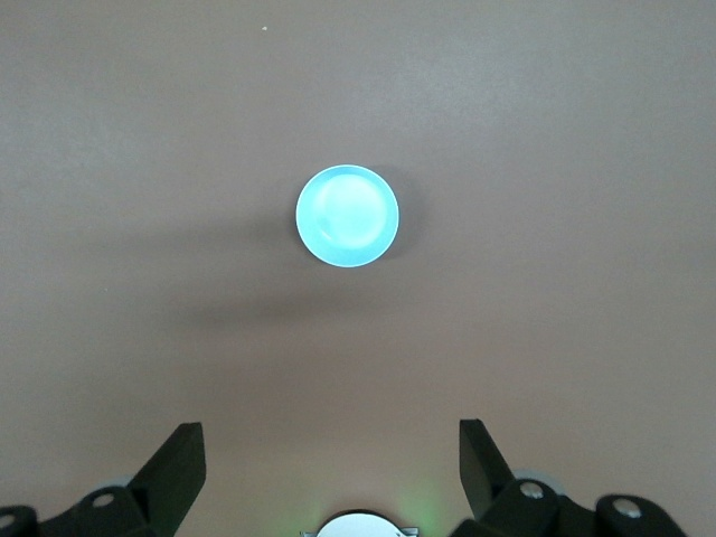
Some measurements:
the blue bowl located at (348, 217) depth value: 553 mm
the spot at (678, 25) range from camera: 481 mm
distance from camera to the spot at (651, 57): 491 mm
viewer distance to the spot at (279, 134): 527 mm
